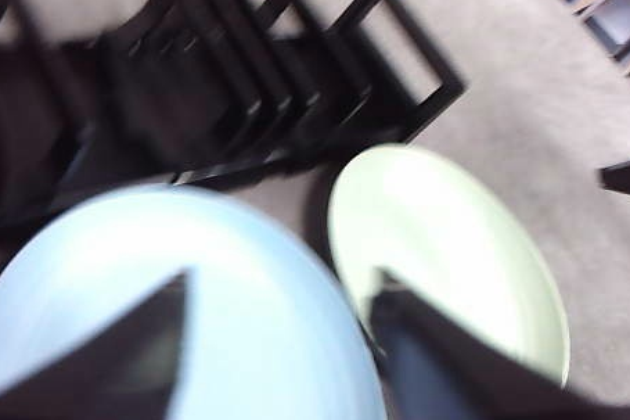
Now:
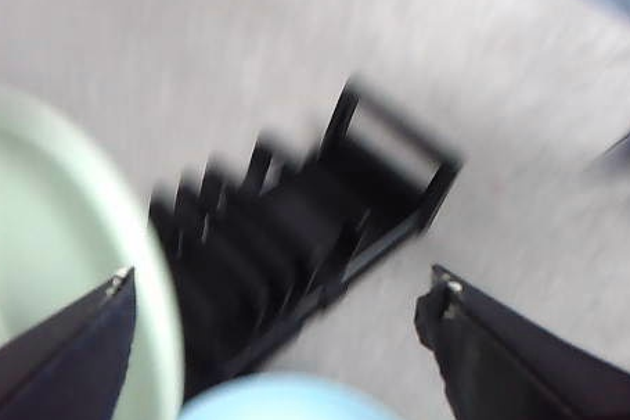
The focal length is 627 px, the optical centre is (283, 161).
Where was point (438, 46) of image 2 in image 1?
[453, 4]
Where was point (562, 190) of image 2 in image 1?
[530, 168]
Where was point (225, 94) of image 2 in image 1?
out of view
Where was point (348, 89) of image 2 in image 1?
out of view
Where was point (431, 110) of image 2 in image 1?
hidden
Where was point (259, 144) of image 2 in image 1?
out of view
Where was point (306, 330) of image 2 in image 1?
[266, 184]
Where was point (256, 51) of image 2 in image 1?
out of view
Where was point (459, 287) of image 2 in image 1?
on the gripper
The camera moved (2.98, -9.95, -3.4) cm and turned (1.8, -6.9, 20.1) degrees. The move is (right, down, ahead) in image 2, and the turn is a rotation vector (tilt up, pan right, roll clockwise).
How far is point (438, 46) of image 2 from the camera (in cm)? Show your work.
Match in image 1: (453, 4)
Lens distortion: small
Corrected for the turn = (453, 4) rotated by (-1.8, 6.9, -20.1) degrees = (470, -44)
Parallax in y = -44 − 46 = -90 px
Pixels from centre = -44 − 161 = -205 px
Depth = (focal length × move down − pixels from centre × move ahead) / parallax = (627 × (-9.95) − (-205) × (-3.4)) / (-90) = (-6238.65 − 697) / (-90) = -6935.65 / (-90) = 77.1 cm
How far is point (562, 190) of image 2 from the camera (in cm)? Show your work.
Match in image 1: (530, 168)
Lens distortion: small
Corrected for the turn = (530, 168) rotated by (-1.8, 6.9, -20.1) degrees = (610, 85)
Parallax in y = 85 − 190 = -105 px
Pixels from centre = 85 − 161 = -76 px
Depth = (focal length × move down − pixels from centre × move ahead) / parallax = (627 × (-9.95) − (-76) × (-3.4)) / (-105) = (-6238.65 − 258.4) / (-105) = -6497.05 / (-105) = 61.9 cm
